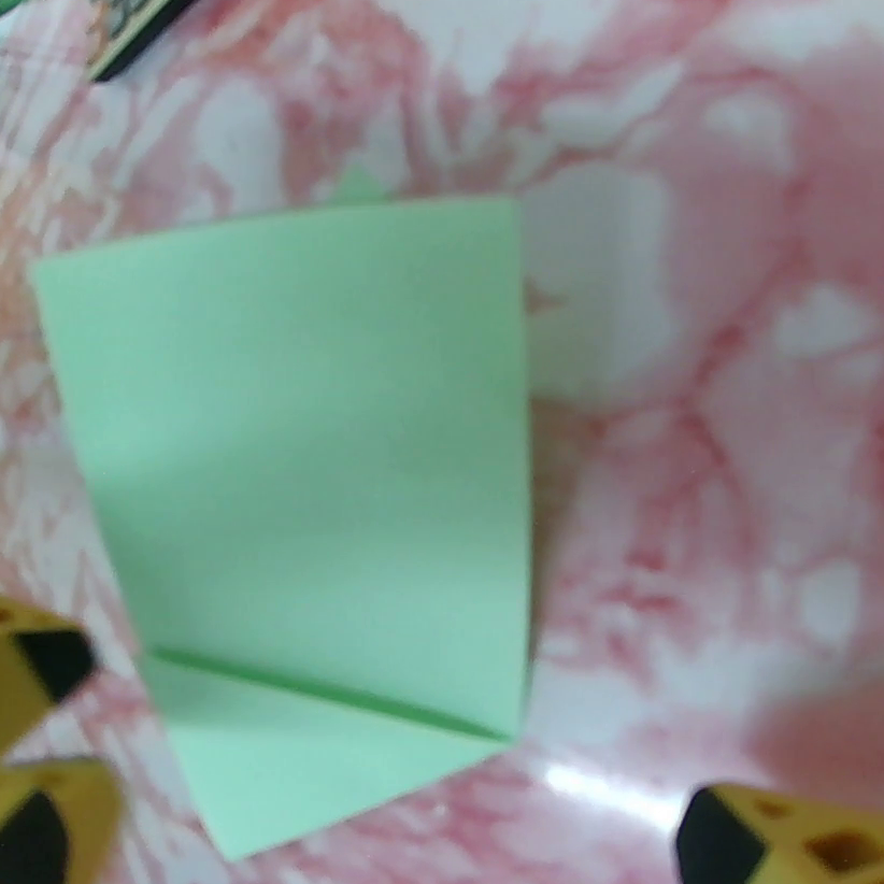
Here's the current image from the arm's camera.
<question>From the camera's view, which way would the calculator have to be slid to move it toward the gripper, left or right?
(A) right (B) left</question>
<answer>(A) right</answer>
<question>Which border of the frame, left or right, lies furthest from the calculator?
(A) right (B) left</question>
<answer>(A) right</answer>
